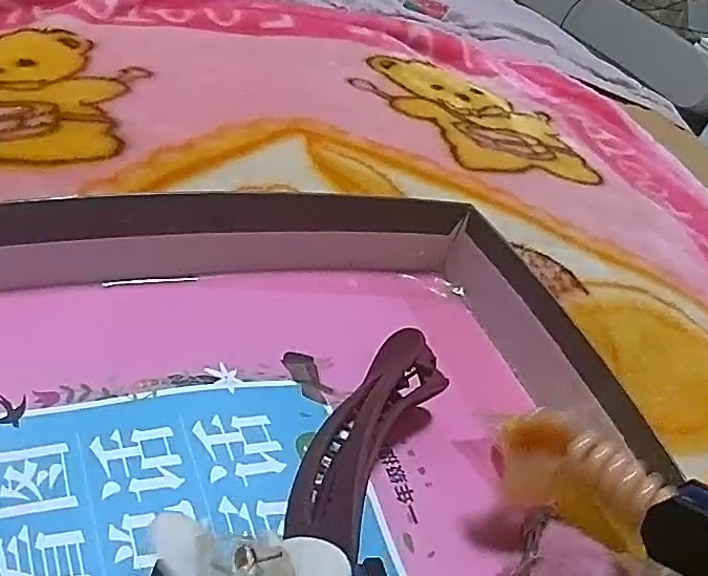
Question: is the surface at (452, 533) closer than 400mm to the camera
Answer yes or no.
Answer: yes

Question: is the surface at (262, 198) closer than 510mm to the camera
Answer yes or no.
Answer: yes

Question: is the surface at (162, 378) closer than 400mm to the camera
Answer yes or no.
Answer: yes

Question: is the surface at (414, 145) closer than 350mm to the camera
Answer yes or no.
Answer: no

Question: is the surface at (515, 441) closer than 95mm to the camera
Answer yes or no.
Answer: no

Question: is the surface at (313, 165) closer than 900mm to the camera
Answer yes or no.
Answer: yes

